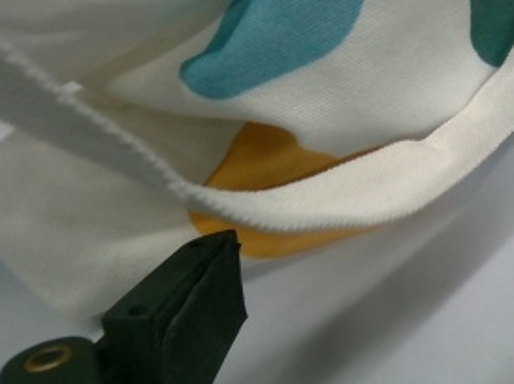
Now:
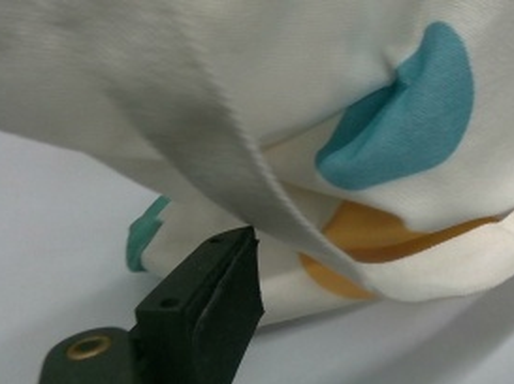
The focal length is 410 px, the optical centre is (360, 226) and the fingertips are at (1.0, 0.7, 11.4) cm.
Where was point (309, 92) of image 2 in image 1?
out of view
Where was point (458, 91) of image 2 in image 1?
out of view
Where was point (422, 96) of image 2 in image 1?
out of view
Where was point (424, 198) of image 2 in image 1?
[319, 102]
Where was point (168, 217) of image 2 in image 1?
out of view
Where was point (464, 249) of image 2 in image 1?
[372, 170]
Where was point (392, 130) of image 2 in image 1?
[264, 4]
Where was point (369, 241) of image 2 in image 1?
[265, 176]
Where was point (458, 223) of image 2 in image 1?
[373, 144]
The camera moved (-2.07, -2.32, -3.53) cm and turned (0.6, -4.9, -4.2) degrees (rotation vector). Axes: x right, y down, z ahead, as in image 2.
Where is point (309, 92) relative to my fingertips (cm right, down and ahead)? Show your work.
Match in image 1: out of view, so can't triangulate
Depth ~ 11.4 cm
Right of the camera = (x - centre x) * depth / focal length = (309 - 360) * 11.4 / 410 = -1.4 cm
Down from the camera = (y - centre y) * depth / focal length = (92 - 226) * 11.4 / 410 = -3.7 cm
From the fingertips = (right, down, depth) - fingertips = (-1.4, -3.7, 11.4) - (1.0, 0.7, 11.4) = (-2.4, -4.4, 0.0) cm
Would the fingertips close on that exact spot? no
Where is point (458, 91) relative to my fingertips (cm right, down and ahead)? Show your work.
Match in image 1: out of view, so can't triangulate
Depth ~ 13.4 cm
Right of the camera = (x - centre x) * depth / focal length = (458 - 360) * 13.4 / 410 = 3.2 cm
Down from the camera = (y - centre y) * depth / focal length = (91 - 226) * 13.4 / 410 = -4.4 cm
From the fingertips = (right, down, depth) - fingertips = (3.2, -4.4, 13.4) - (1.0, 0.7, 11.4) = (2.2, -5.1, 2.0) cm
Would the fingertips close on that exact spot? no
